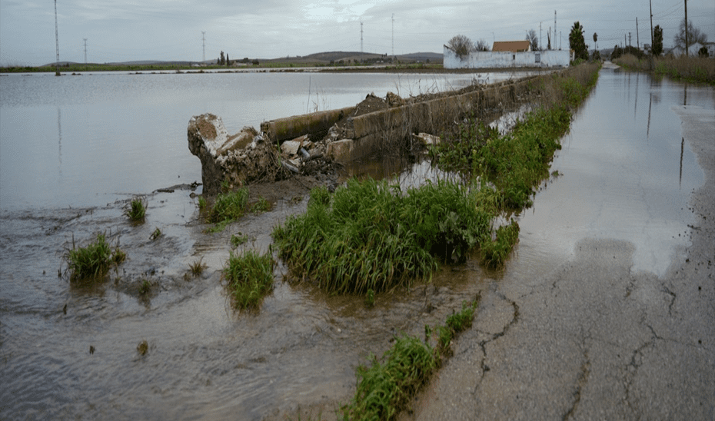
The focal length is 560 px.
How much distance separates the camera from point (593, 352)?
3.61 metres

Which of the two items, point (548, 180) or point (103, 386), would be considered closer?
point (103, 386)

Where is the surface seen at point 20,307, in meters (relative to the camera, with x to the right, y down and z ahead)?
(-2.82, 0.81, 4.70)

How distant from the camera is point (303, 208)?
764 cm

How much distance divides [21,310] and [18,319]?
0.53ft

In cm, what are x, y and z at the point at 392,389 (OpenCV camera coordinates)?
(20, 100, 314)

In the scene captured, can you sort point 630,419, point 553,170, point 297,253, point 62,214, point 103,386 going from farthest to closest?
point 553,170 > point 62,214 > point 297,253 > point 103,386 > point 630,419

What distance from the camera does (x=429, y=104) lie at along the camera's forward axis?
13953 millimetres

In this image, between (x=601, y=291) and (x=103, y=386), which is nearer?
(x=103, y=386)

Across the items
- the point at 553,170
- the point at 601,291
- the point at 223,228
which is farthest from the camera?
the point at 553,170

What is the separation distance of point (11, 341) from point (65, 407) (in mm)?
1189

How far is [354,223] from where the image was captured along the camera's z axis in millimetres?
5430

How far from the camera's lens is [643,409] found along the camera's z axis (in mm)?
3039

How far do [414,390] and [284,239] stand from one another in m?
2.78

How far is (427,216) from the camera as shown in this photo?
535 centimetres

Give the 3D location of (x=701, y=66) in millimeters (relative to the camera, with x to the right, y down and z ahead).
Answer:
(22939, -9611, 37438)

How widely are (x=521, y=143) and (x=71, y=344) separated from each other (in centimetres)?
786

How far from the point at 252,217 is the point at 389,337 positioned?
3.71 metres

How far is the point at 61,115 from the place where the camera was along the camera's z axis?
23891 mm

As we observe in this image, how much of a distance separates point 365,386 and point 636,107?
20.0m

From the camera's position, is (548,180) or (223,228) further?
(548,180)

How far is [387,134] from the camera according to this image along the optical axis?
481 inches

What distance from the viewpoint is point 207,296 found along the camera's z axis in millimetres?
4816
